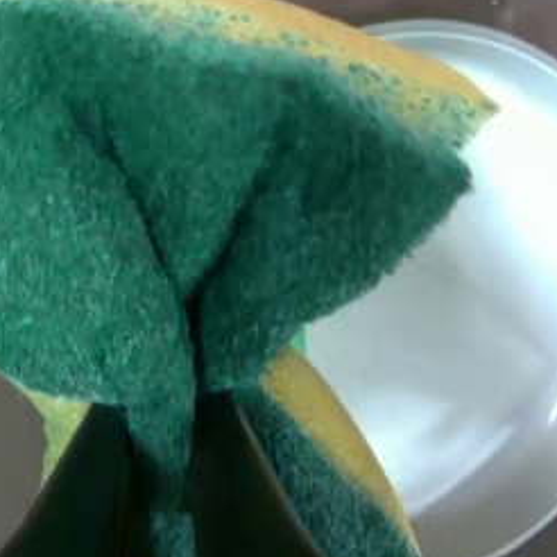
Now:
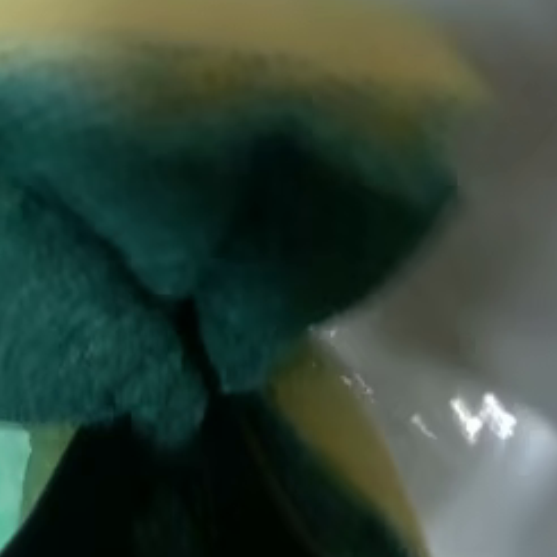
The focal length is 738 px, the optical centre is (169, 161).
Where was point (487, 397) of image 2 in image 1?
[448, 355]
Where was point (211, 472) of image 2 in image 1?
on the gripper
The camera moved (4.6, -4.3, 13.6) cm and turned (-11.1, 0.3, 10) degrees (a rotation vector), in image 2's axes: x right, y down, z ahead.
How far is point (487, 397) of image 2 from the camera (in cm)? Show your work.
In image 1: (448, 355)
Lens distortion: small
With the camera's turn undone = (448, 355) rotated by (11.1, -0.3, -10) degrees = (453, 159)
Parallax in y = 159 - 397 = -238 px
Pixels from centre = 159 - 161 = -2 px
Depth = (focal length × move down - pixels from centre × move ahead) / parallax = (738 × (-4.3) - (-2) × 13.6) / (-238) = (-3173.4 - (-27.2)) / (-238) = -3146.2 / (-238) = 13.2 cm
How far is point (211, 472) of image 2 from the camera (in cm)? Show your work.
In image 1: it moves with the camera, so can't triangulate
Depth ≈ 6.9 cm
